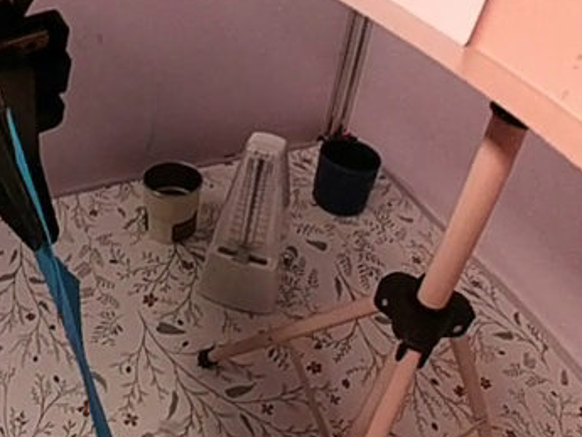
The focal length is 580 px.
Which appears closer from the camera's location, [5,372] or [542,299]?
[5,372]

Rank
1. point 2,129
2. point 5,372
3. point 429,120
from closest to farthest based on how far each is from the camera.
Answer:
point 2,129, point 5,372, point 429,120

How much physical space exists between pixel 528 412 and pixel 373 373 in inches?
7.90

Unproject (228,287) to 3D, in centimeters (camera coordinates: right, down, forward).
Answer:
(-7.2, 8.0, 66.2)

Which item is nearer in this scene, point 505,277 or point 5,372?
point 5,372

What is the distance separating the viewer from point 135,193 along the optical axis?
0.810 meters

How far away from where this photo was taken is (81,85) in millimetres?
769

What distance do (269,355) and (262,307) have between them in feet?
0.214

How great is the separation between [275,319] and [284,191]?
157 mm

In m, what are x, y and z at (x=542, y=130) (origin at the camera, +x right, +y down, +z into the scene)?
(0.077, -0.028, 0.164)

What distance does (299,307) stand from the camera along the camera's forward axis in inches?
27.27

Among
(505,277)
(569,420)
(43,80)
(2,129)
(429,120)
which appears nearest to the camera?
(2,129)

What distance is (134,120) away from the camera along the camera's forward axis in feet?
2.804

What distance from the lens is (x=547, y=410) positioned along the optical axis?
2.066 ft

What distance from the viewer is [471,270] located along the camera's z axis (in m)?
0.807

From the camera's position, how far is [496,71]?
0.639 ft

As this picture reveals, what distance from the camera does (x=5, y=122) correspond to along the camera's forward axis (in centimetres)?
22.0

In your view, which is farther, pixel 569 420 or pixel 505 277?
pixel 505 277

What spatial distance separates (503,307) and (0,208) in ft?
2.263

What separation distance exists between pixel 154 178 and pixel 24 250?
0.194 metres

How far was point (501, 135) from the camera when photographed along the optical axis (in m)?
0.255

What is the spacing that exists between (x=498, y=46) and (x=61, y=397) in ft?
1.688

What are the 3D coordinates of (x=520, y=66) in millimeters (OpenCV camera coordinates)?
(83, -55, 192)
